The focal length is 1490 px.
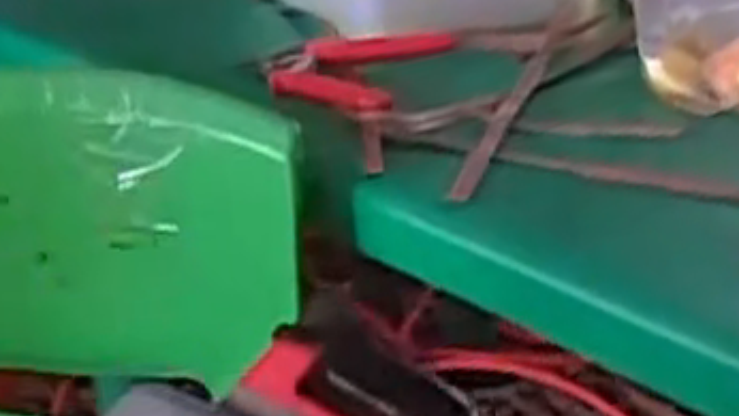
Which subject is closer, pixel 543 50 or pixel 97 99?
pixel 97 99

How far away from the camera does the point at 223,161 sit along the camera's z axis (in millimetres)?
853

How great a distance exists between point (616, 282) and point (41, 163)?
35.4 cm

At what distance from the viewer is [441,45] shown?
3.424 ft

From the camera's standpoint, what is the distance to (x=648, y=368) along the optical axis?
735mm

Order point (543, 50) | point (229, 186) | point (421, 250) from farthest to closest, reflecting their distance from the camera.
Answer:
point (543, 50), point (229, 186), point (421, 250)

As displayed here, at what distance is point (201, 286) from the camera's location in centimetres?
93.6

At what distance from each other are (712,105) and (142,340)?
1.288ft

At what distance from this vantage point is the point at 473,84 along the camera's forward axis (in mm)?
1004

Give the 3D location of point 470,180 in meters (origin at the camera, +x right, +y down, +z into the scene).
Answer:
(0.058, -0.016, 0.851)

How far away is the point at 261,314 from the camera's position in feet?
3.164

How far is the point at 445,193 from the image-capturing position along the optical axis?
2.709 feet

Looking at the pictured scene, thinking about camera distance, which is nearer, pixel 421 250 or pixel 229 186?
pixel 421 250

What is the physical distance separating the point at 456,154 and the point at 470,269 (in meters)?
0.124

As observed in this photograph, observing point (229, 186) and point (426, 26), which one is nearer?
point (229, 186)

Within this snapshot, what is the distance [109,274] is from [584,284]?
325mm

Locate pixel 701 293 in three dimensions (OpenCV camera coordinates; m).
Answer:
(0.160, 0.041, 0.705)

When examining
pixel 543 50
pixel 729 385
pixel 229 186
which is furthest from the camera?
pixel 543 50

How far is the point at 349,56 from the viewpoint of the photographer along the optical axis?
1.031 m

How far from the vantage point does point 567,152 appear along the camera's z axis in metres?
0.862

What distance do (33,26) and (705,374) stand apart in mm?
659

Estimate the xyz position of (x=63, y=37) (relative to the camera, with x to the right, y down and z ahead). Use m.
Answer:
(-0.227, -0.127, 1.140)

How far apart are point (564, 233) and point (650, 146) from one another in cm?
14.3
